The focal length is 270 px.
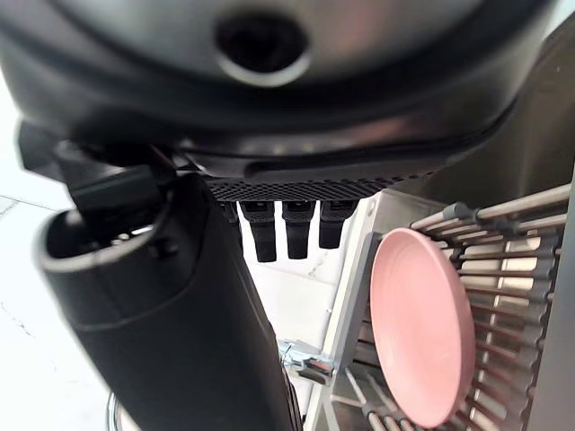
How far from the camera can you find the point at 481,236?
0.847 ft

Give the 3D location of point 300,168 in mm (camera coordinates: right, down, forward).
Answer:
(3, -13, 63)

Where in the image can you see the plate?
(419, 328)

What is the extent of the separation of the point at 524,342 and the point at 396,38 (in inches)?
9.75

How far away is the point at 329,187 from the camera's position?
0.306ft

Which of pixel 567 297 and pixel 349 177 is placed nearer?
pixel 349 177

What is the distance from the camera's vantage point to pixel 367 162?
0.205 ft

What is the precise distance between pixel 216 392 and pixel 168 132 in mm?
59

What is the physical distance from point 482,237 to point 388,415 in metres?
0.236

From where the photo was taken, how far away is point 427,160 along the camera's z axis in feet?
0.202

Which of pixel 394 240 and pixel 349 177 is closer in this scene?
pixel 349 177

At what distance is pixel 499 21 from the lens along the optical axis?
4.0 cm

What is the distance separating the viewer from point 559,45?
0.569ft

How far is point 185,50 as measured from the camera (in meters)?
0.042

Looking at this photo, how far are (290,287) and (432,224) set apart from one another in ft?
1.336

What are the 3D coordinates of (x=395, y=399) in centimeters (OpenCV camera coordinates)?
(12.4, 19.9, 31.0)

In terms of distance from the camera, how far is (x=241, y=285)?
0.223 feet

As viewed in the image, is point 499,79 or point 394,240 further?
point 394,240
